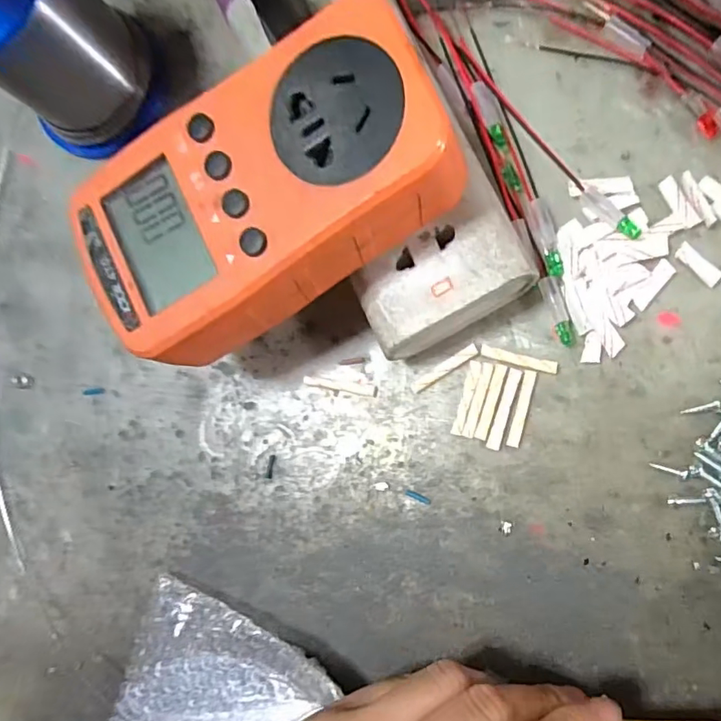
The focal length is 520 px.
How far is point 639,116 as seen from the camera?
0.202 metres

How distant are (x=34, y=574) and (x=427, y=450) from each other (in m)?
0.189

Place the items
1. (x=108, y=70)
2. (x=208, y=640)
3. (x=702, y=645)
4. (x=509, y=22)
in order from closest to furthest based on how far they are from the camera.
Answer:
(x=702, y=645), (x=208, y=640), (x=509, y=22), (x=108, y=70)

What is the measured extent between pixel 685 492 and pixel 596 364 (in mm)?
59

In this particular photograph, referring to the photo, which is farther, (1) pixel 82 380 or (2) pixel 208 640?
(1) pixel 82 380

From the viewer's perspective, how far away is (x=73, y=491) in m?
0.252

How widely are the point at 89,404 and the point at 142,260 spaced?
9.9cm

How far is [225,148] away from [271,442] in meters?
0.111

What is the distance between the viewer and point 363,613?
201 millimetres

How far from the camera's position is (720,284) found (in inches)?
7.08

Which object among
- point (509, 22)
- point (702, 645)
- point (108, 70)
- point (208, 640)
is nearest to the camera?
point (702, 645)

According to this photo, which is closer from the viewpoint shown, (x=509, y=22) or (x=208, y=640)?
(x=208, y=640)

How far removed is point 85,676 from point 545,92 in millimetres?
316

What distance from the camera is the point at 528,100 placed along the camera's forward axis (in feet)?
0.710

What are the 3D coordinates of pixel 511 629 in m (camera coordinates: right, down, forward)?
(0.059, 0.105, 0.182)

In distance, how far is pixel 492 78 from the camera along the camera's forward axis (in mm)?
222

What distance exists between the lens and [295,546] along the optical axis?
21.6 cm

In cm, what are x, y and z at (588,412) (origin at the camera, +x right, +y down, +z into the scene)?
(8.9, 2.1, 18.7)

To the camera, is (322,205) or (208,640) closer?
(322,205)

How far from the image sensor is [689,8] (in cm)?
19.7

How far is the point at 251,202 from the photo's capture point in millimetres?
175

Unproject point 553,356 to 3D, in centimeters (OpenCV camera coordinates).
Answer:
(7.7, -0.1, 19.5)

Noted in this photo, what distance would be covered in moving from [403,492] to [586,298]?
0.104m
